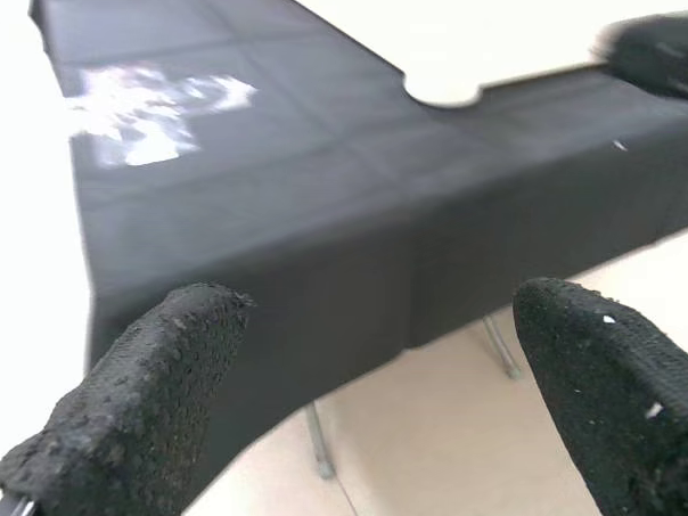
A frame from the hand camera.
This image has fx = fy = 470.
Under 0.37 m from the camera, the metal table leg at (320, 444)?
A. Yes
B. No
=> B
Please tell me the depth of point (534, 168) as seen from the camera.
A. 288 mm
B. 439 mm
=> A
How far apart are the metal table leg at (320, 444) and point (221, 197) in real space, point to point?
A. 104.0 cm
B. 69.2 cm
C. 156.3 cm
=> B
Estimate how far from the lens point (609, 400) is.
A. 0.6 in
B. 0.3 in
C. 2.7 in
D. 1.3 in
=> C
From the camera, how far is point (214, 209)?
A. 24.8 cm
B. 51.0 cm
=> A
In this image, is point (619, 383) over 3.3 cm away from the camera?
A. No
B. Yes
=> B
